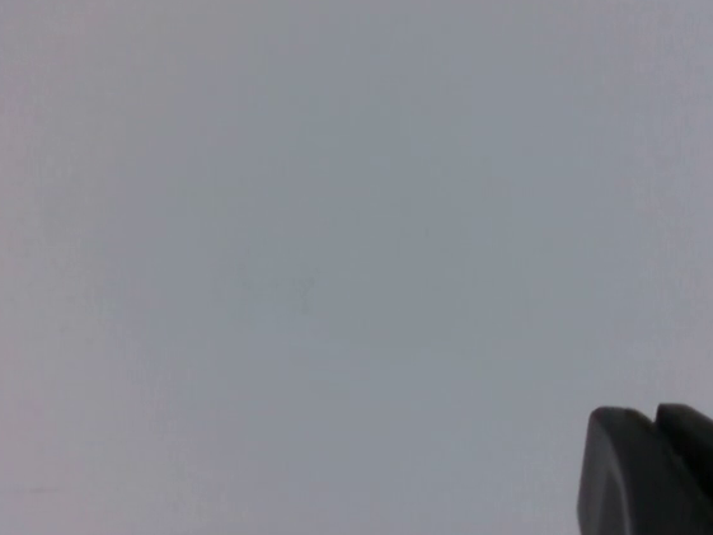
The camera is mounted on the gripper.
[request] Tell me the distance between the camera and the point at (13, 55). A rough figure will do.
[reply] 22 inches
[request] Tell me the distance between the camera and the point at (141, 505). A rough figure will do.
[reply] 23 inches
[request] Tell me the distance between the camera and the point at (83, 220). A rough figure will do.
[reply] 22 inches
